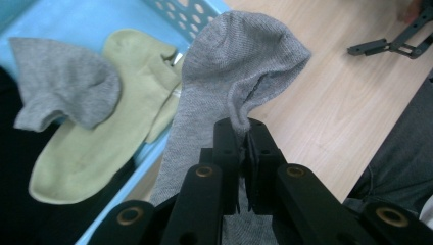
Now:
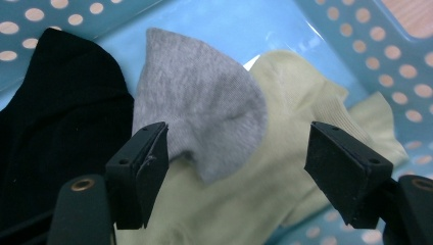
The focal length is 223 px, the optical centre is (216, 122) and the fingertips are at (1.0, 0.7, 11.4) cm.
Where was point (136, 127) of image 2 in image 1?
[25, 105]
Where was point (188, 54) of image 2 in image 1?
[41, 50]
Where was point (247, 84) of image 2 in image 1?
[93, 60]
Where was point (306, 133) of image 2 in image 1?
[149, 82]
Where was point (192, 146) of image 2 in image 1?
[61, 107]
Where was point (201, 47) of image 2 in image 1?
[51, 43]
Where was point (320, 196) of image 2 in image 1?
[162, 119]
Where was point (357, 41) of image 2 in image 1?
[168, 12]
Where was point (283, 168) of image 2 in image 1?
[139, 108]
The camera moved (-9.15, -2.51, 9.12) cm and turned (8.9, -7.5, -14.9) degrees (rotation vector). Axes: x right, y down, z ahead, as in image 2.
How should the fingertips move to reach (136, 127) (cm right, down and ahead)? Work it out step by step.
Match in image 1: (25, 105)
Lens distortion: small
With the camera's turn undone = (25, 105) rotated by (-8.9, 7.5, 14.9) degrees = (78, 99)
Parallax in x = 78 - 136 = -58 px
Pixels from centre = 78 - 216 = -138 px
Depth = (focal length * move right - pixels from centre * move ahead) / parallax = (223 * (-9.15) - (-138) * 9.12) / (-58) = (-2040.45 - (-1258.56)) / (-58) = -781.89 / (-58) = 13.5 cm
Right of the camera = (x - centre x) * depth / focal length = (136 - 216) * 13.5 / 223 = -4.8 cm
Down from the camera = (y - centre y) * depth / focal length = (127 - 122) * 13.5 / 223 = 0.3 cm
Offset = (right, down, depth) - fingertips = (-4.8, 0.3, 13.5) - (1.0, 0.7, 11.4) = (-5.8, -0.4, 2.1) cm
If I closed now, would that point be between the fingertips? no
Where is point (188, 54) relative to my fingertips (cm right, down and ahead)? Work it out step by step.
Match in image 1: (41, 50)
Lens distortion: small
With the camera's turn undone = (41, 50) rotated by (-8.9, 7.5, 14.9) degrees = (107, 57)
Parallax in x = 107 - 188 = -81 px
Pixels from centre = 107 - 216 = -109 px
Depth = (focal length * move right - pixels from centre * move ahead) / parallax = (223 * (-9.15) - (-109) * 9.12) / (-81) = (-2040.45 - (-994.08)) / (-81) = -1046.37 / (-81) = 12.9 cm
Right of the camera = (x - centre x) * depth / focal length = (188 - 216) * 12.9 / 223 = -1.6 cm
Down from the camera = (y - centre y) * depth / focal length = (54 - 122) * 12.9 / 223 = -3.9 cm
Offset = (right, down, depth) - fingertips = (-1.6, -3.9, 12.9) - (1.0, 0.7, 11.4) = (-2.6, -4.6, 1.5) cm
If I closed now, would that point be between the fingertips? no
